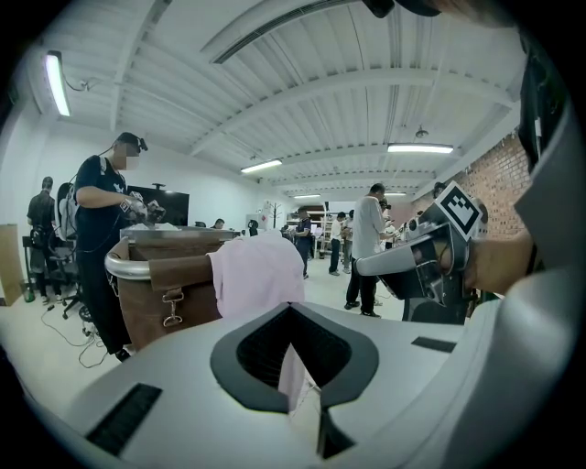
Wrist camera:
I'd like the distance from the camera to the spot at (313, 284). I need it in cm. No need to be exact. ~271 centimeters
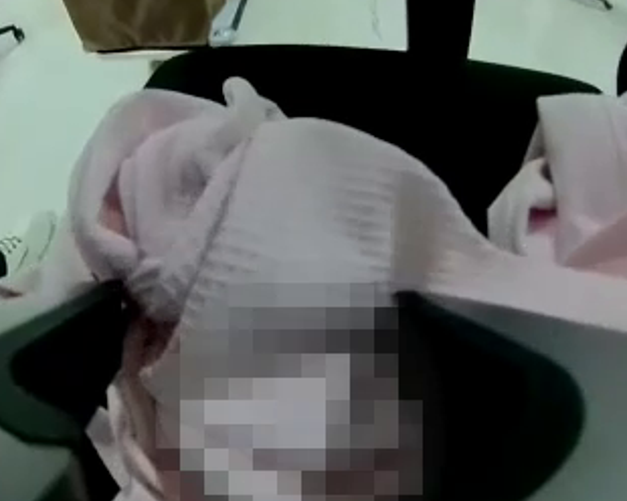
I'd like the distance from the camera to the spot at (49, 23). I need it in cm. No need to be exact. ~93 centimeters
